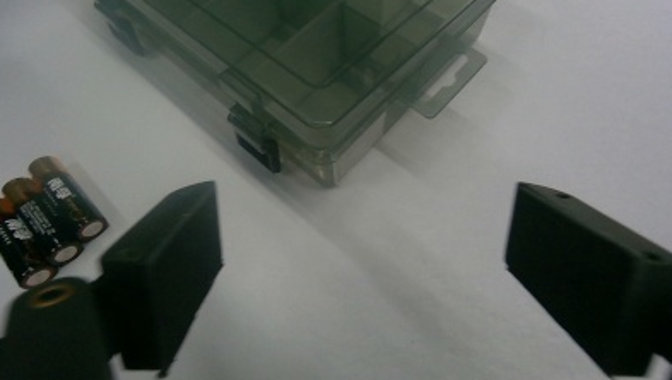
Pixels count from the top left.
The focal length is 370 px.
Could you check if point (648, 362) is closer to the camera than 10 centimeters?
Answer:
yes
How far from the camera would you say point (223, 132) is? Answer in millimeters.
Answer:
Somewhere near 195 millimeters.
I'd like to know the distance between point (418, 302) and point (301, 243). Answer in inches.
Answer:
Straight line: 2.2 inches.
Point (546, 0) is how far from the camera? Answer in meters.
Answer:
0.221 meters.
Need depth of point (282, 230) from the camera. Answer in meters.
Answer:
Looks like 0.172 meters.
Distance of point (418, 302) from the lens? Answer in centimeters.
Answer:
About 15.7 centimeters from the camera.
